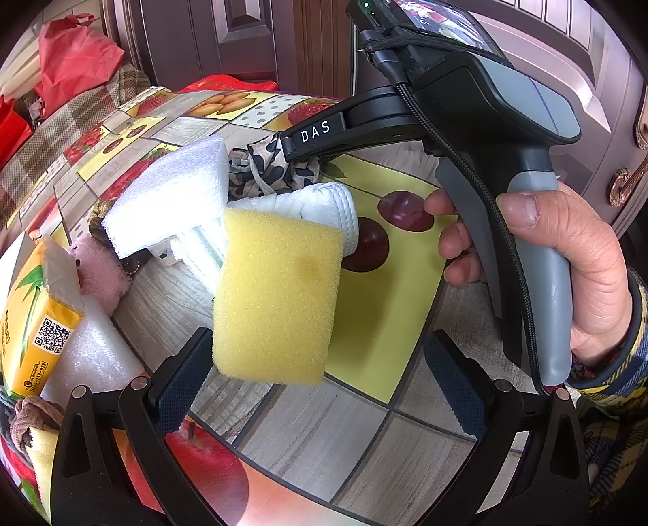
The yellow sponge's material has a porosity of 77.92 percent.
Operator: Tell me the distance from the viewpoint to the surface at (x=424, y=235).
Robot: 14.7 cm
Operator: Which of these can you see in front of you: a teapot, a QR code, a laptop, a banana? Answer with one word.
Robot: QR
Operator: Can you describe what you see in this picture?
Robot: A person's hand holds a grey and black handheld device over a table with a fruit-patterned cover, where a sponge, folded cloths, a yellow packet and other small items lie near your black gripper fingers.
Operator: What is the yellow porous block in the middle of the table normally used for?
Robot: It is normally used for washing and scrubbing things.
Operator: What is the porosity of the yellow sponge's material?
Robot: The porosity of the yellow sponge's material is 77.92 percent.
